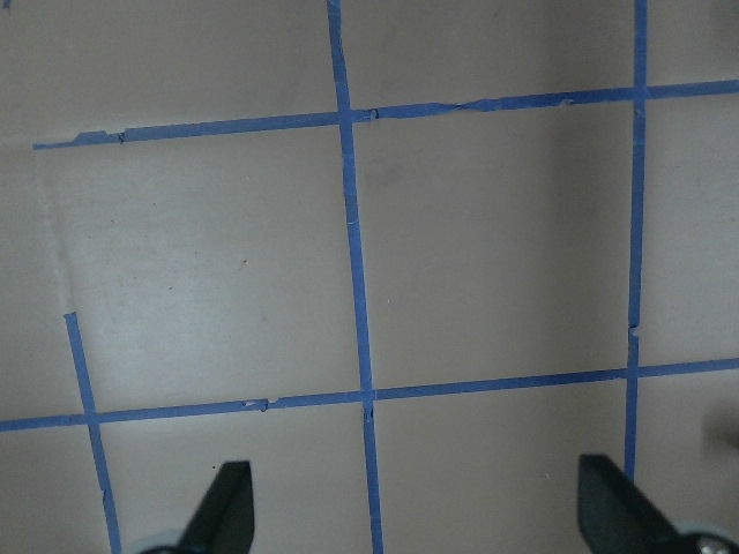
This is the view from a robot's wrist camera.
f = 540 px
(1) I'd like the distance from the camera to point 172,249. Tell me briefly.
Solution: Point 172,249 lies at roughly 17.6 in from the camera.
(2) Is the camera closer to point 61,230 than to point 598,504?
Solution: No.
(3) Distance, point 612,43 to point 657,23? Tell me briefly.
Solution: Point 612,43 and point 657,23 are 1.5 in apart.
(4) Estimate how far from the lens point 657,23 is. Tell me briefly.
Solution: From the viewpoint of this photo, point 657,23 is 16.4 in away.
